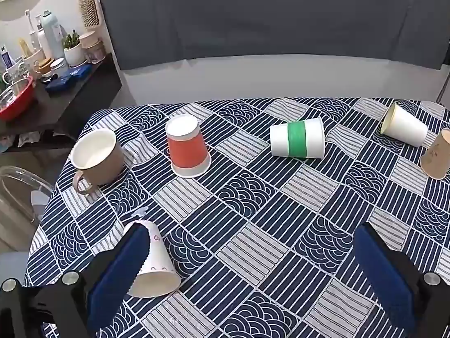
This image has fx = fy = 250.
> A person stands in front of the camera, facing it. Which of their hands, left or right, is nearer to the white cup at 401,125?
left
> Which would be the incorrect pick if the instruction was 'take the one on the left in this view', the orange cup at 190,156 or the tan cup at 87,158?
the orange cup
> If the robot kept only the right half of the image, would the tan cup at 87,158 still be visible?
no
> If I poke the left side of the white cup at 401,125, as seen in the image, does it move closer to the orange cup at 190,156?
no
